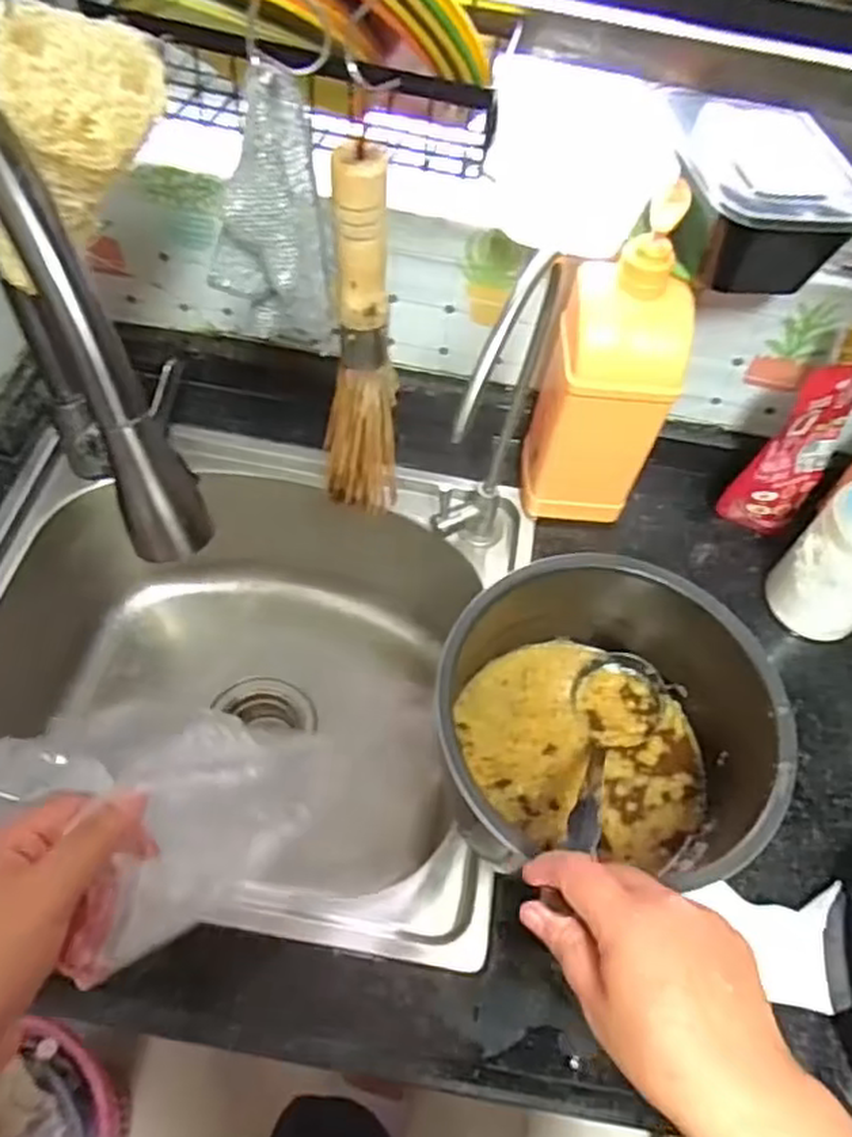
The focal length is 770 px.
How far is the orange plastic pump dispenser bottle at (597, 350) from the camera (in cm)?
59.9
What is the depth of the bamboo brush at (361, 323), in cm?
46.1
